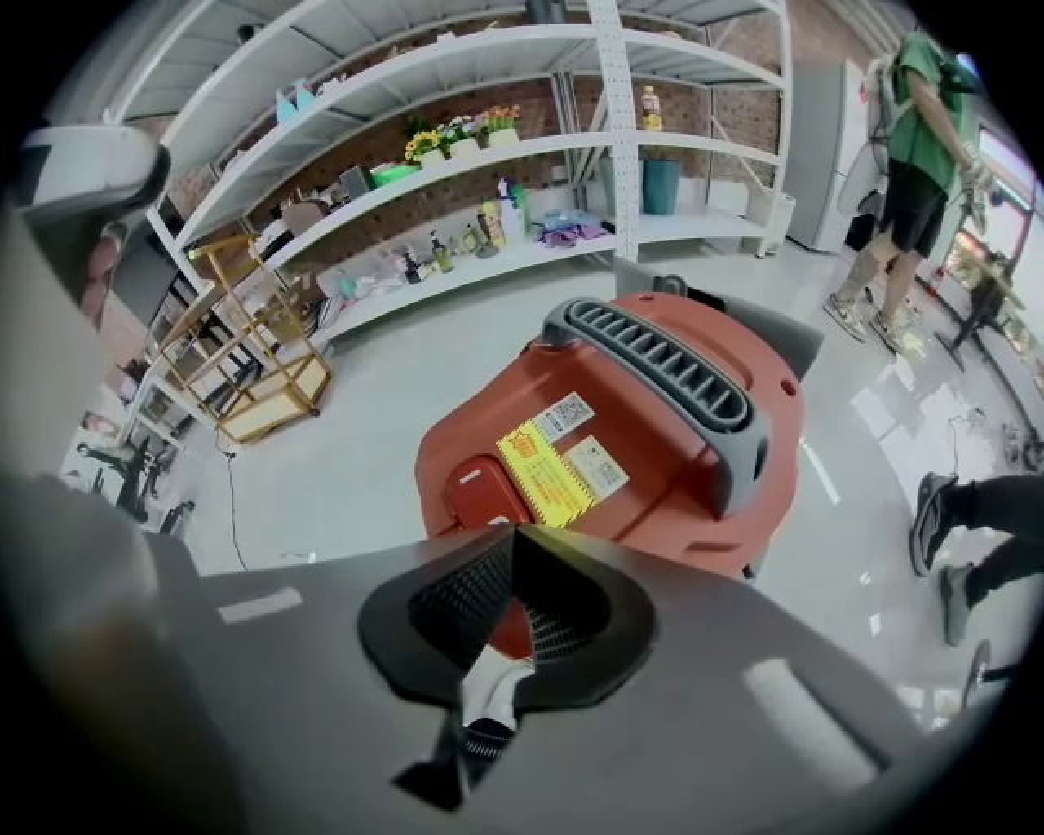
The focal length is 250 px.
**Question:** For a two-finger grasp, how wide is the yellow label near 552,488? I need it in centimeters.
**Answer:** The width of the yellow label near 552,488 is 2.6 centimeters.

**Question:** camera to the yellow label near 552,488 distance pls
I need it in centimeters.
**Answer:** The distance between the lens and the yellow label near 552,488 is 12.1 centimeters.

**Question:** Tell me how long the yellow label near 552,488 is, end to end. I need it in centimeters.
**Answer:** The span of the yellow label near 552,488 along its longest direction is 5.7 centimeters.

